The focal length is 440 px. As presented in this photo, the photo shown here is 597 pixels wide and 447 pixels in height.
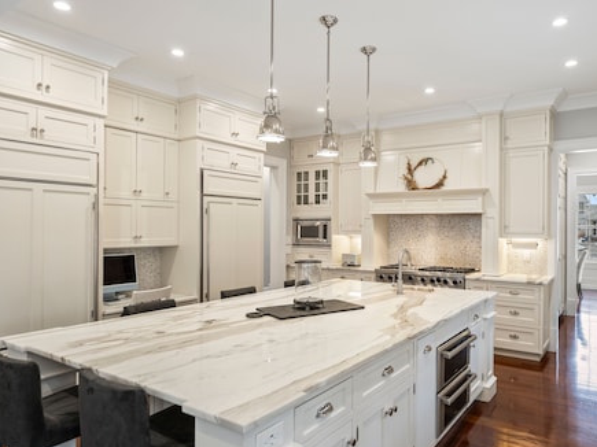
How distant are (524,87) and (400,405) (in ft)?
12.1

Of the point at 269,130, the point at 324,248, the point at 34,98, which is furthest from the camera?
the point at 324,248

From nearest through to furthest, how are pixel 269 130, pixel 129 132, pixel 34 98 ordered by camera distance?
pixel 269 130 < pixel 34 98 < pixel 129 132

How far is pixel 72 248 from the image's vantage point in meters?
3.63

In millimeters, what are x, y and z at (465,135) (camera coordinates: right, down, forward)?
(2045, -1080, 5112)

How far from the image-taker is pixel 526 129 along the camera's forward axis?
468 cm

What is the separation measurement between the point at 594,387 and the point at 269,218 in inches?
183

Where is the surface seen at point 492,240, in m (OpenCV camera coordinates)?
(2.27, 0.20, 4.87)

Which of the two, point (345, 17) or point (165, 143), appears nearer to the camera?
point (345, 17)

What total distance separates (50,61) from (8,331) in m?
2.00

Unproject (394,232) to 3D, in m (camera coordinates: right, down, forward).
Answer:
(1.38, 0.13, 6.11)

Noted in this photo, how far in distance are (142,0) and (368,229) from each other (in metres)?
3.81

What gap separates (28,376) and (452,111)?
4.87 m

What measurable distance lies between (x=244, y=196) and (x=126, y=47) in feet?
6.38

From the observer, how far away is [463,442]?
2.79 m

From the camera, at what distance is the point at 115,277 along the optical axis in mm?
4309

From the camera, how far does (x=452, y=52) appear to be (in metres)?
3.57

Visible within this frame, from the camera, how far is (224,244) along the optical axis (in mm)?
4911

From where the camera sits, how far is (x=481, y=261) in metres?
5.26

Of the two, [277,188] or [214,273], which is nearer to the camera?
[214,273]

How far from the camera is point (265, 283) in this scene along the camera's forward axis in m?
6.72

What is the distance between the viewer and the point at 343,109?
5.44 metres
